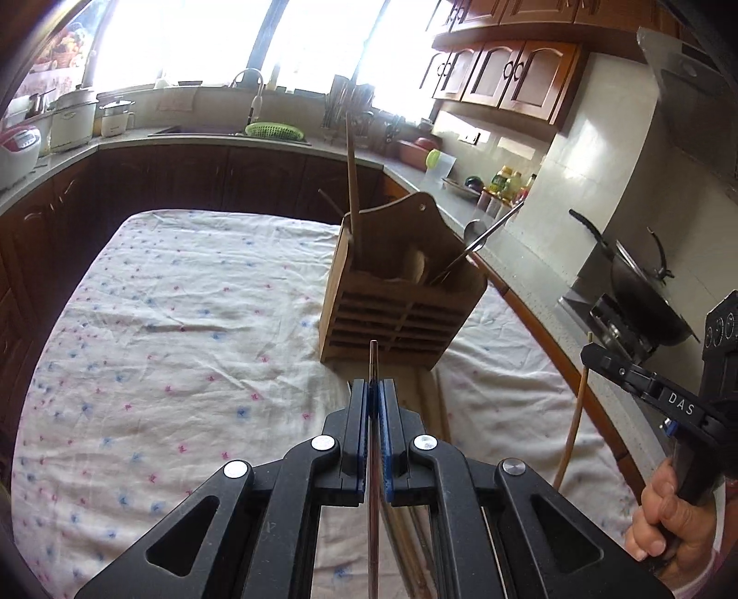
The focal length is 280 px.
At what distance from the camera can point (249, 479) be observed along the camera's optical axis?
0.204ft

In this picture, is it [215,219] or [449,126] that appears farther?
[449,126]

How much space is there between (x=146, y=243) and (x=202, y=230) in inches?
4.49

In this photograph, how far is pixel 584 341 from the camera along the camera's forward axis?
1.595 feet

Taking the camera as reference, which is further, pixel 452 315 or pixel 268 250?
pixel 268 250

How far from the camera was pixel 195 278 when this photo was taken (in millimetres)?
353

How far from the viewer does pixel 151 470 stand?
0.519 feet

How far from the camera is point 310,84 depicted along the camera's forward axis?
1.38m

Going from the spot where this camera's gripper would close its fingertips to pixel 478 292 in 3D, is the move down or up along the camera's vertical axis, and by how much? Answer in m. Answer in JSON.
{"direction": "up", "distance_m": 0.058}

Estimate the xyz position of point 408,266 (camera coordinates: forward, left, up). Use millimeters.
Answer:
(298, -38, 51)

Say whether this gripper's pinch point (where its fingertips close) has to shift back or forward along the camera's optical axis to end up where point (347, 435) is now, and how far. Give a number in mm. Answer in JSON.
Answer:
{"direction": "back", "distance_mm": 46}

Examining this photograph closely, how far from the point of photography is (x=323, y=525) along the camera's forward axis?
18.4 centimetres

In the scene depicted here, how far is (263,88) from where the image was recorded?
1.21m

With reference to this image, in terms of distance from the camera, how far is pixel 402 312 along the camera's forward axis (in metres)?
0.29

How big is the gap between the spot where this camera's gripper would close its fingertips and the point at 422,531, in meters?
0.18

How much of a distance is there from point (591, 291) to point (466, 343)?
2.230 ft

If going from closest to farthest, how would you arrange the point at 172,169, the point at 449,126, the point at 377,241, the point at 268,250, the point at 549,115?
the point at 377,241
the point at 268,250
the point at 549,115
the point at 172,169
the point at 449,126

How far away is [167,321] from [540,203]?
1.14 metres

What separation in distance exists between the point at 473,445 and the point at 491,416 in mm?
61

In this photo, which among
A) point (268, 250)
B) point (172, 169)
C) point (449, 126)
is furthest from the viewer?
point (449, 126)

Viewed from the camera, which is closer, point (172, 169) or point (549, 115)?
point (549, 115)

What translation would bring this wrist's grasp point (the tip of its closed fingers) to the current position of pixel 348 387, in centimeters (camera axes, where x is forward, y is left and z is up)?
(17.4, 2.7, -4.5)

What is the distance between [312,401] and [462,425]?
179mm

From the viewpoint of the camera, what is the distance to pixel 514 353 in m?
0.46

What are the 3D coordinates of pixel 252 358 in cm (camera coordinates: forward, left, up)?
(29.2, 13.3, -4.8)

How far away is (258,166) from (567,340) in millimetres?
1325

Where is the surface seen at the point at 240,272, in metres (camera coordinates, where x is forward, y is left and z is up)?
(0.393, 0.199, 0.063)
